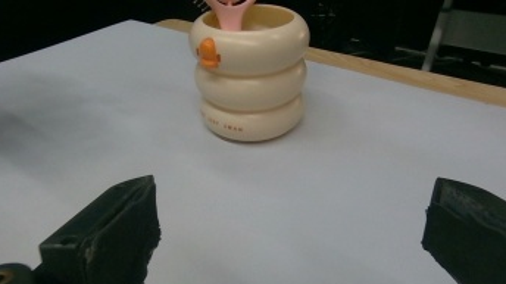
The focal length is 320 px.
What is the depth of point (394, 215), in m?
0.227
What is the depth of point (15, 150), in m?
0.300
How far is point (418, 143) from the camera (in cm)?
29.0
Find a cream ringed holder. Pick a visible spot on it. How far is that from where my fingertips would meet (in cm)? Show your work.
Where the fingertips would meet: pixel (283, 195), depth ≈ 11.2 cm
Cream ringed holder: pixel (250, 69), depth ≈ 24.7 cm
Ahead = object depth - fingertip depth = 24.7 - 11.2 = 13.5 cm
Right of the fingertips ≈ -1.5 cm
Down from the fingertips ≈ -8.9 cm
Distance = sqrt(ahead^2 + right^2 + down^2) = sqrt(13.5^2 + (-1.5)^2 + (-8.9)^2) = 16.2 cm
